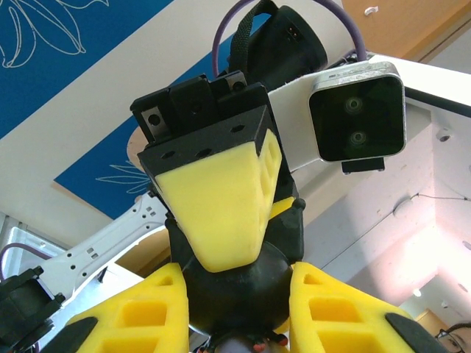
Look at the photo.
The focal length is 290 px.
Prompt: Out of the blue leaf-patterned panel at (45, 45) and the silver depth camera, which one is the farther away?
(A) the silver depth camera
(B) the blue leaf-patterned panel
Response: B

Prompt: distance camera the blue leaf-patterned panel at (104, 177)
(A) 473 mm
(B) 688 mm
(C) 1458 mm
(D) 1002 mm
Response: B

